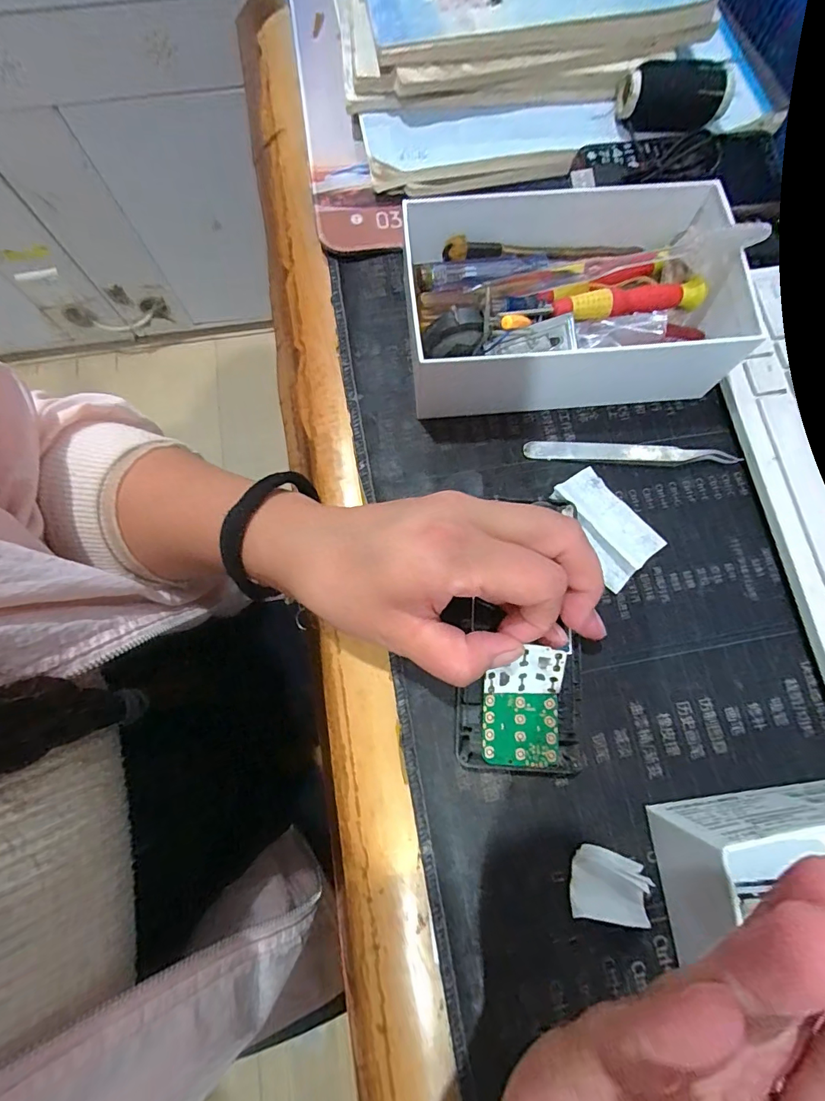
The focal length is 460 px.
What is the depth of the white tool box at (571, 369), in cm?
25.2
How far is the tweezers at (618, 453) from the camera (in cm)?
25.7
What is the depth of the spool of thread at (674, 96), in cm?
27.3
